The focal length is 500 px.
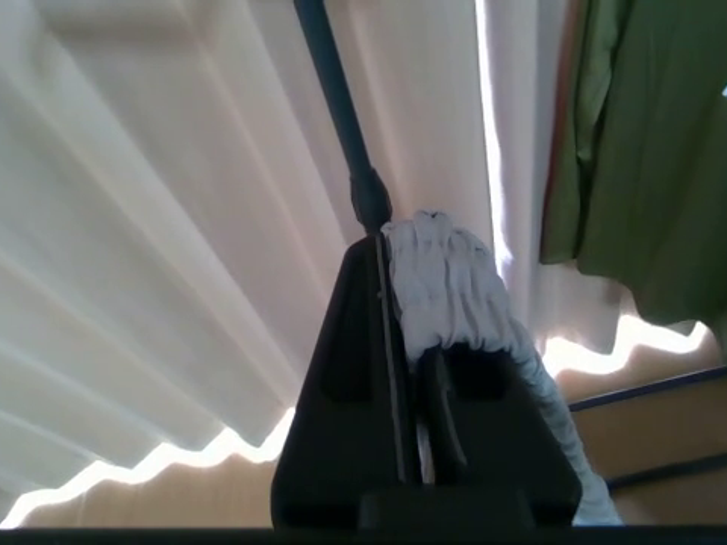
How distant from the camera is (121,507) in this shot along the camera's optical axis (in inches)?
47.58

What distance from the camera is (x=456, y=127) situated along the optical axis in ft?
1.964

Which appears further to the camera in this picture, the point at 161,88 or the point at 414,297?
the point at 161,88

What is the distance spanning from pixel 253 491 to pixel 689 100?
1116 mm

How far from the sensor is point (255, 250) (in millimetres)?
712

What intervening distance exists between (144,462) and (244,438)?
11.44 inches

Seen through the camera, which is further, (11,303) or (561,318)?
(561,318)

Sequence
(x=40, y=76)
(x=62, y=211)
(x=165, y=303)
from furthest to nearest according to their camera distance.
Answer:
(x=165, y=303)
(x=62, y=211)
(x=40, y=76)

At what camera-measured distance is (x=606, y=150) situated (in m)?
0.609

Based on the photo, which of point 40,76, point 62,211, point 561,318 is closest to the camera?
point 40,76

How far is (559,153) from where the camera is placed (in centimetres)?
65.3

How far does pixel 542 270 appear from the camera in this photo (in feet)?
2.825

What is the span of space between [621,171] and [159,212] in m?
0.579

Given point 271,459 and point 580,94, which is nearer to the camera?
point 580,94

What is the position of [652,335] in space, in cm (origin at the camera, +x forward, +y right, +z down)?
(110.9, 64.0, 13.9)

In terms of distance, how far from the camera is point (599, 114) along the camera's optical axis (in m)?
0.590

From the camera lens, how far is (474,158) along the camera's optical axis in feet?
2.064

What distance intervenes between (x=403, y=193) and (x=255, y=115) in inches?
9.47

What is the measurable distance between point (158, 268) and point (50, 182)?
0.203m

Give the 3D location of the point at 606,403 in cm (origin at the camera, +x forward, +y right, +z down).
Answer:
(106.7, 51.9, 28.0)

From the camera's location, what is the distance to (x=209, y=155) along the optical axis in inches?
23.08

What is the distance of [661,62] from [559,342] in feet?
2.421

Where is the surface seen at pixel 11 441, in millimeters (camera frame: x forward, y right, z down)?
(995, -721, 346)
